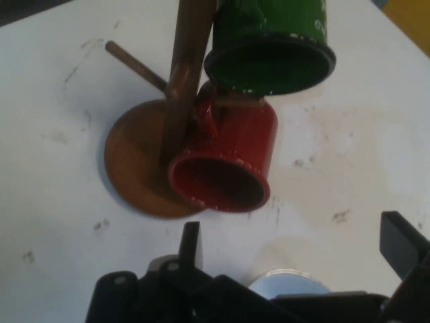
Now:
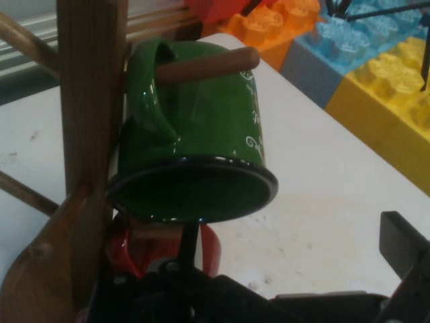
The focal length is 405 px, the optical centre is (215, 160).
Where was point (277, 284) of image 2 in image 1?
[319, 163]
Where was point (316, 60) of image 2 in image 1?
out of view
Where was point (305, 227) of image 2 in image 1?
[349, 119]
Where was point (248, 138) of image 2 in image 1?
[316, 22]
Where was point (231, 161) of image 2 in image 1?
[302, 38]
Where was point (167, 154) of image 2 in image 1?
[253, 31]
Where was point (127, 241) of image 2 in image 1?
[211, 107]
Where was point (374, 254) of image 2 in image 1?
[409, 145]
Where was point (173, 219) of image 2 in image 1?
[249, 90]
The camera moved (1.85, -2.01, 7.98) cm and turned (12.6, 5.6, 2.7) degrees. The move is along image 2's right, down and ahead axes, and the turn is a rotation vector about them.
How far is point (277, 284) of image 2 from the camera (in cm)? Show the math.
Same point in image 1: (319, 163)
Lens distortion: small
Corrected for the turn = (319, 163) rotated by (-12.6, -5.6, -2.7) degrees = (282, 249)
Parallax in y = 249 - 284 = -35 px
Pixels from centre = 249 - 160 = 89 px
Depth = (focal length × move down - pixels from centre × move ahead) / parallax = (405 × (-2.01) - 89 × 7.98) / (-35) = (-814.05 - 710.22) / (-35) = -1524.27 / (-35) = 43.6 cm
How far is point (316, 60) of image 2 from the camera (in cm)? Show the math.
Same point in image 1: out of view, so can't triangulate
Depth ≈ 91.0 cm
